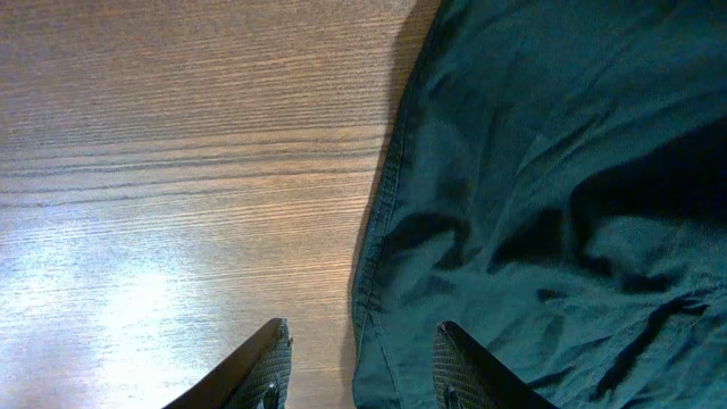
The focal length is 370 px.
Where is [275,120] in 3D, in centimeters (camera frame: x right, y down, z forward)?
(-4.9, -4.8, 21.4)

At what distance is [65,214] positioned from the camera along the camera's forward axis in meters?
0.242

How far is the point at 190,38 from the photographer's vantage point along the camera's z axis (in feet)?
0.635

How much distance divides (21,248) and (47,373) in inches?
5.28

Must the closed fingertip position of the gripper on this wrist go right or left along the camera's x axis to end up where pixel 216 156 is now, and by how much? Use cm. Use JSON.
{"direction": "left", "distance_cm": 8.7}

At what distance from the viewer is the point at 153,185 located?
23.3 centimetres

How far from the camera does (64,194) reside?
236mm

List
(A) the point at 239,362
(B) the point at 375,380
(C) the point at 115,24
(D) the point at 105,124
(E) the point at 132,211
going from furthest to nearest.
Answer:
(B) the point at 375,380
(E) the point at 132,211
(D) the point at 105,124
(C) the point at 115,24
(A) the point at 239,362

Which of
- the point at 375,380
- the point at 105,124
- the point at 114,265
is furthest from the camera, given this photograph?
the point at 375,380

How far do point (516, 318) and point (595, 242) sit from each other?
0.085 meters

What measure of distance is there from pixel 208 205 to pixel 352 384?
0.187 meters

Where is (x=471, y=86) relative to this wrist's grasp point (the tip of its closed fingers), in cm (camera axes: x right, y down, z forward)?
(5.8, -9.5, 9.4)

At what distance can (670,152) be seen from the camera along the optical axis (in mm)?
218

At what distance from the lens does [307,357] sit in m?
0.305

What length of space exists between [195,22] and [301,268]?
0.164 meters

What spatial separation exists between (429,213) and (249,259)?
0.425ft

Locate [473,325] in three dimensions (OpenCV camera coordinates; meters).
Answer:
(0.085, 0.092, 0.278)

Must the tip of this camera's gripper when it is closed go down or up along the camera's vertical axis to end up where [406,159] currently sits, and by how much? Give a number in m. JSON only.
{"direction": "up", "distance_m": 0.060}

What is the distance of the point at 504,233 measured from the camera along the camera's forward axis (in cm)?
22.3

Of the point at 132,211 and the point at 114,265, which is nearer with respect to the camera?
the point at 132,211

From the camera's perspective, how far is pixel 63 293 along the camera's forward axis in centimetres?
27.4

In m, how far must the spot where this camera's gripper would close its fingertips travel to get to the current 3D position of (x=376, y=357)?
0.211

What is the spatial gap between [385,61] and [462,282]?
0.154 meters

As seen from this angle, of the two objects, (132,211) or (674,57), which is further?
(132,211)

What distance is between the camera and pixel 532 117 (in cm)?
20.3

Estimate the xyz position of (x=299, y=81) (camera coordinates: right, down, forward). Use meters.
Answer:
(-0.034, -0.067, 0.204)

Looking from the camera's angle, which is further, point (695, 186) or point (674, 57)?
point (695, 186)
